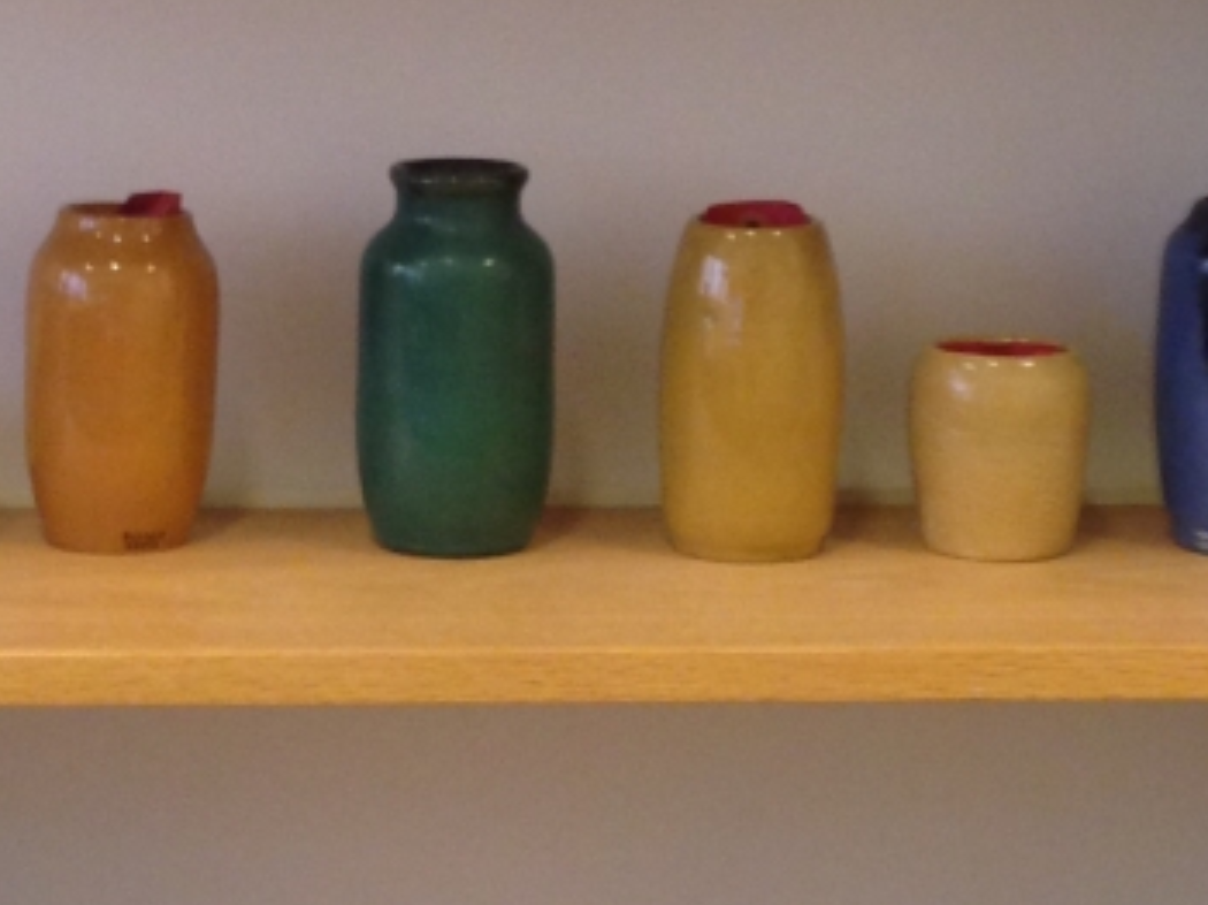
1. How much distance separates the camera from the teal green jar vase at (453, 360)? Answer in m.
1.597m
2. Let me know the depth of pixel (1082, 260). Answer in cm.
171.3cm
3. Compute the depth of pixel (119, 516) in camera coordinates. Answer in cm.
161.6cm
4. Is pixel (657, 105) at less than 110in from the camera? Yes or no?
yes
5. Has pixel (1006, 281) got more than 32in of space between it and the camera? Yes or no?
yes
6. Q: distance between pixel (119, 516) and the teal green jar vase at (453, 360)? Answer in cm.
13.6cm
